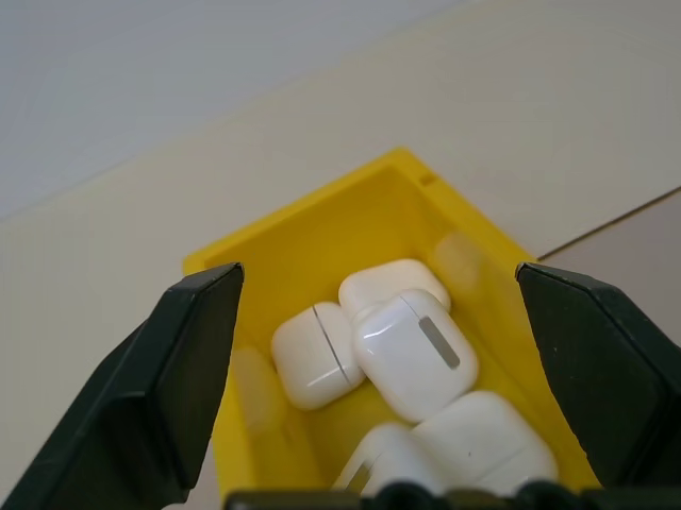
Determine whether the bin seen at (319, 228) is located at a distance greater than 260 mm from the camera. no
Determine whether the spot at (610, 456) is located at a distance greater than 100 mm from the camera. no
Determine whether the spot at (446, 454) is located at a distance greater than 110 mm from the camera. yes
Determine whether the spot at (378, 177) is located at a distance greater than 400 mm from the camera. no
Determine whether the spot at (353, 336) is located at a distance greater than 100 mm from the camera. yes
